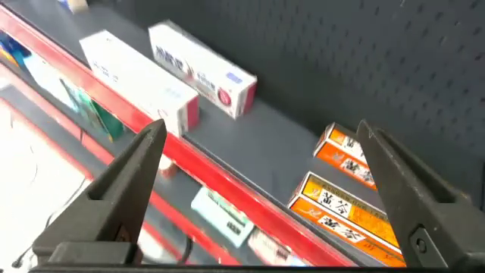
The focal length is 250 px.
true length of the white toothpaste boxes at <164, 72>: 20 cm.
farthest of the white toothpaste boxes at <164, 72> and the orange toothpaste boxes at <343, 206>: The white toothpaste boxes.
